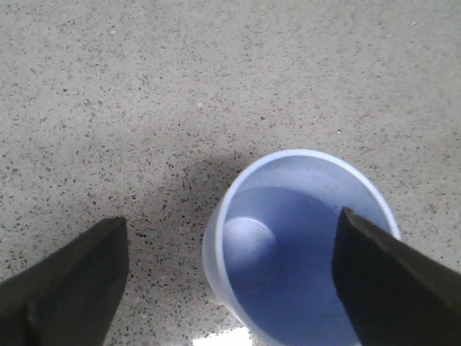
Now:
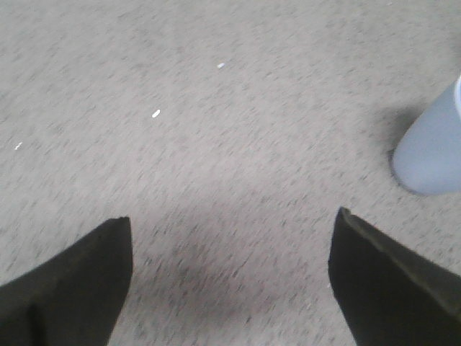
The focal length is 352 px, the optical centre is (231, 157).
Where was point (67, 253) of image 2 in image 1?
on the gripper
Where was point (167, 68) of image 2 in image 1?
[123, 109]
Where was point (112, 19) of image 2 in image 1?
[46, 28]
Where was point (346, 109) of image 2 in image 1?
hidden
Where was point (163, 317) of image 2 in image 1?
out of view
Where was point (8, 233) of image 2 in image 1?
out of view
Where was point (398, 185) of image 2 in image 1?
hidden
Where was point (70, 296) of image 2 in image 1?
on the gripper
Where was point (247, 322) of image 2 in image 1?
out of view
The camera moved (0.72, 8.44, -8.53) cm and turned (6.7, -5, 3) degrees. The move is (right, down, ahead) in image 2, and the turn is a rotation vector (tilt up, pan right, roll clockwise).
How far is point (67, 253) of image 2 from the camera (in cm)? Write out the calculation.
Match in image 1: it moves with the camera, so can't triangulate
Depth ≈ 8.5 cm
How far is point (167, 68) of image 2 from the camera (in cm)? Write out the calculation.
Match in image 1: (123, 109)
Lens distortion: small
Corrected for the turn = (123, 109) rotated by (-6.7, 5, -3) degrees = (155, 156)
Parallax in y = 156 − 68 = 88 px
Pixels from centre = 156 − 157 = -1 px
Depth = (focal length × move down − pixels from centre × move ahead) / parallax = (352 × 8.44 − (-1) × (-8.53)) / 88 = (2970.88 − 8.53) / 88 = 2962.35 / 88 = 33.7 cm
